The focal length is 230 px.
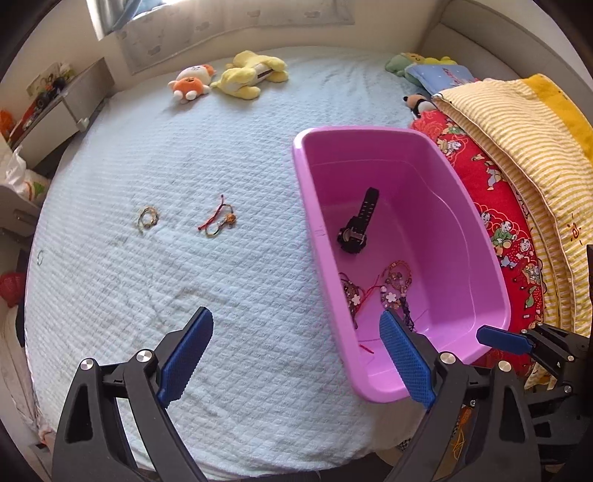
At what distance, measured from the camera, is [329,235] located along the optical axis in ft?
1.434

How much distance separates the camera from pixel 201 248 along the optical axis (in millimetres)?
415

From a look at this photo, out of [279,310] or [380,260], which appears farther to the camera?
[380,260]

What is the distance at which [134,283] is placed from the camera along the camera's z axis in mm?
382

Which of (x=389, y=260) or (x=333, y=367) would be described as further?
(x=389, y=260)

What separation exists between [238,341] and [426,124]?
607 mm

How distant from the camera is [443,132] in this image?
36.9 centimetres

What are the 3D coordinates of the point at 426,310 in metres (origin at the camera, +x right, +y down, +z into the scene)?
(0.256, 0.123, 0.384)

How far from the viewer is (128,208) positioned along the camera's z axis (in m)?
0.444

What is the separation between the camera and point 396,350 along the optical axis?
94 mm

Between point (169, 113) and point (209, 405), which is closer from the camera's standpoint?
point (209, 405)

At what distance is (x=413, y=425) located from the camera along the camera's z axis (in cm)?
29.1

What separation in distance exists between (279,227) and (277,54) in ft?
3.029

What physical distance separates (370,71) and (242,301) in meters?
1.038

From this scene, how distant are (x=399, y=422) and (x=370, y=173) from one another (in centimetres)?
47.7

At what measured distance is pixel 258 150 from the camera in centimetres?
51.8

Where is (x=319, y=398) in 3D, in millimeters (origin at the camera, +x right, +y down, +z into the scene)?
(38, 252, 322)
